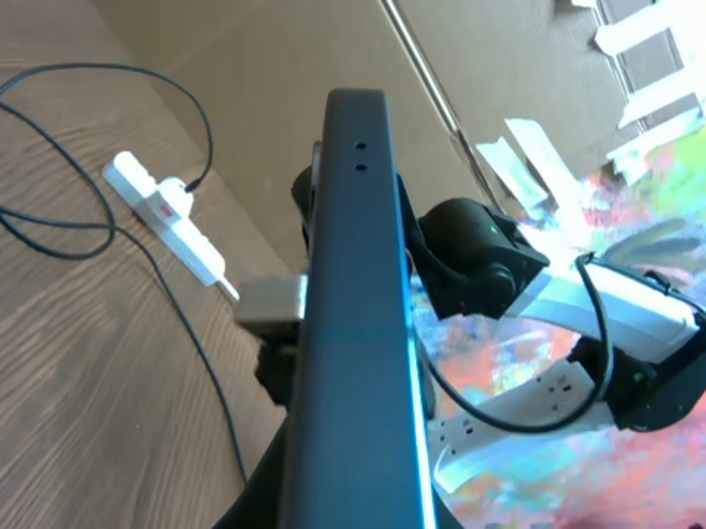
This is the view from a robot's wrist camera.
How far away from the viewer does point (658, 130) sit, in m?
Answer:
0.935 meters
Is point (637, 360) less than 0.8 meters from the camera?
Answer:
yes
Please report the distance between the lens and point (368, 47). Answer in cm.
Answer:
84.7 centimeters
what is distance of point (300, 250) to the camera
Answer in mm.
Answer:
998 millimeters
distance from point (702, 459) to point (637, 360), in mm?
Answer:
1187 millimeters
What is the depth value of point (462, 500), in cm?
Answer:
136.6 centimeters
